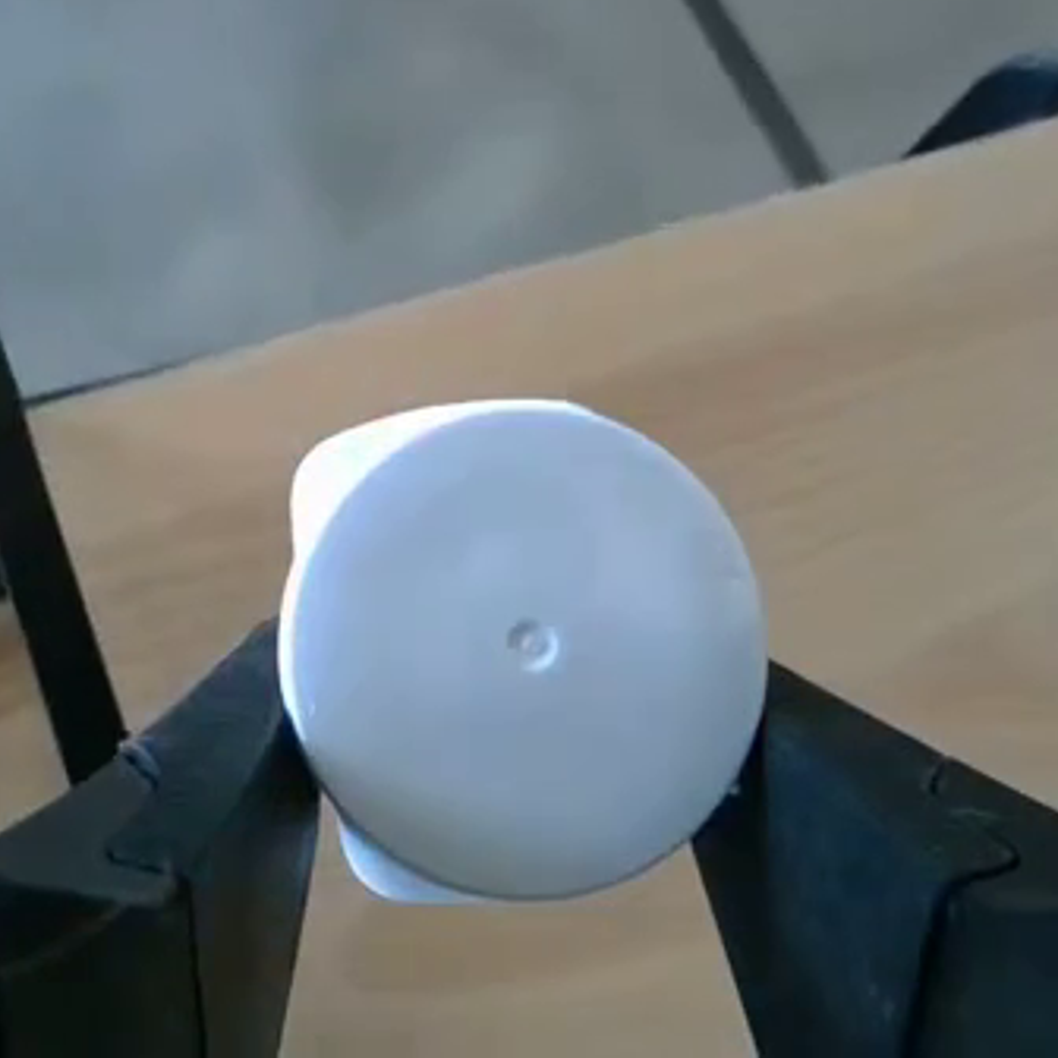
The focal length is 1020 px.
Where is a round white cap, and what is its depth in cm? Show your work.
Pixel: (524, 618)
Endpoints: (521, 401), (521, 898)
Span in pixels = 898 - 401 = 497 px
True span ≈ 4.0 cm
Distance from the camera = focal length × true span / span in pixels = 1020 × 4.0 / 497 = 8.2 cm
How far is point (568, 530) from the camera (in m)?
0.084
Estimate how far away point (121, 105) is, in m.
1.415
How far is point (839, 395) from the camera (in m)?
0.244
